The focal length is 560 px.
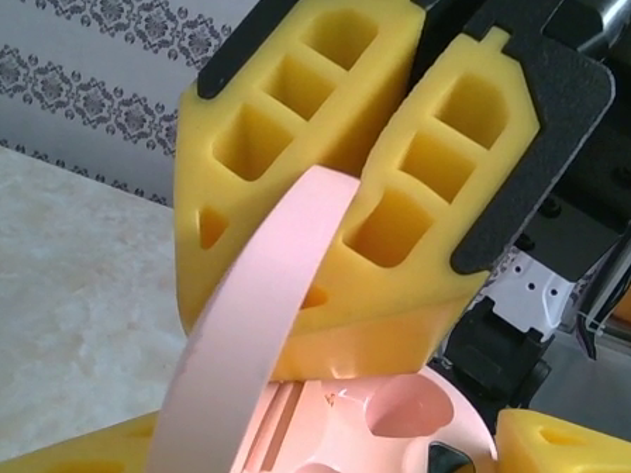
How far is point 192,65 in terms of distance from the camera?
29.29 inches

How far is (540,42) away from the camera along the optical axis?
0.281 feet

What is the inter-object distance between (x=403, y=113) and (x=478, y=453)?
5.7cm

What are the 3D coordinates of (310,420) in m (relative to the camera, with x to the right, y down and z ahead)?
(-0.001, 0.029, 0.087)

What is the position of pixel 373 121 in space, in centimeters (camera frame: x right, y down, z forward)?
(1.0, -2.0, 9.5)

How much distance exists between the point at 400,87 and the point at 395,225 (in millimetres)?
28

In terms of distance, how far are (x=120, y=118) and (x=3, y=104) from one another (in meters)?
0.168

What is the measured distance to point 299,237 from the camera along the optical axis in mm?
62

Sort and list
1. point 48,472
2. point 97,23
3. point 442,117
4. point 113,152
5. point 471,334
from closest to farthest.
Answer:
point 48,472 < point 442,117 < point 471,334 < point 97,23 < point 113,152

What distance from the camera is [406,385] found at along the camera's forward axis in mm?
102

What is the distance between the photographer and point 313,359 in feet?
0.284

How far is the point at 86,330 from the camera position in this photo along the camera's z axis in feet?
1.667

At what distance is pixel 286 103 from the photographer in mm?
98

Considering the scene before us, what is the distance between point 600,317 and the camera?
805 mm

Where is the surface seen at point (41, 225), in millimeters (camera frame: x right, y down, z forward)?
(-299, -12, 623)

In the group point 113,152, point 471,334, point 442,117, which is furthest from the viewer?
point 113,152

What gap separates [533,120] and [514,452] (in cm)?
4.9

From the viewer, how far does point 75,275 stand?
0.569 metres

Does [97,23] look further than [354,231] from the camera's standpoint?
Yes

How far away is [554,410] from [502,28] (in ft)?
2.127

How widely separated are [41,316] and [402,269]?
50.3cm

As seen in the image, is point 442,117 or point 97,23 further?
point 97,23
